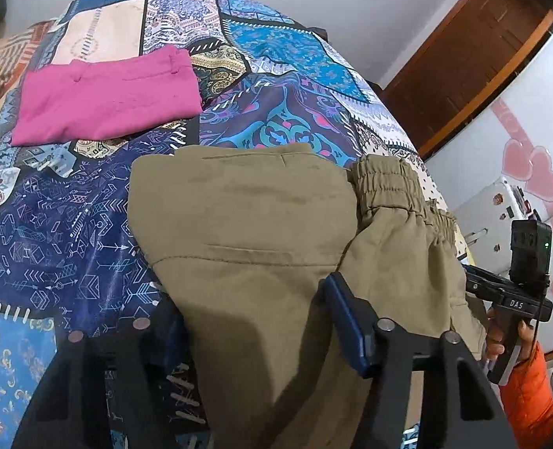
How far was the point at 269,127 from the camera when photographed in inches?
7.54

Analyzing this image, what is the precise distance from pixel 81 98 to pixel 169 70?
12.7cm

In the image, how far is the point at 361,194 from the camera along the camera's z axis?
0.549ft

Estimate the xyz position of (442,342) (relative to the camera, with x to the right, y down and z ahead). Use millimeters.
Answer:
(61, 43, 65)

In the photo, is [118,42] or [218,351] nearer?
[218,351]

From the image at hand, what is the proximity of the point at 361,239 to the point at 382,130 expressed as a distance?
305mm

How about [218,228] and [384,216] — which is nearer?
[218,228]

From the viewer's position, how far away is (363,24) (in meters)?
1.267

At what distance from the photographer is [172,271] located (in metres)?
0.099

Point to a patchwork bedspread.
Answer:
(67, 230)

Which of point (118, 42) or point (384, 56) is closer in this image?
point (118, 42)

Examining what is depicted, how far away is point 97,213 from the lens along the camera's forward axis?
133mm

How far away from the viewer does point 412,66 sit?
1.631m

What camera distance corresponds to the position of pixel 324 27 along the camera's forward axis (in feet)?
4.131

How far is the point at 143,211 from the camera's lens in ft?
0.348

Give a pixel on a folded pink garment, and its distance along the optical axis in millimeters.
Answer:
(106,100), 214 millimeters

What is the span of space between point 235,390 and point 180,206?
0.298ft

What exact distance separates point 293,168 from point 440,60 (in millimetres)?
2332

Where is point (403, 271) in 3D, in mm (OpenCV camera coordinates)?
(82, 31, 138)

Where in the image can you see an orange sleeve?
[530,399]
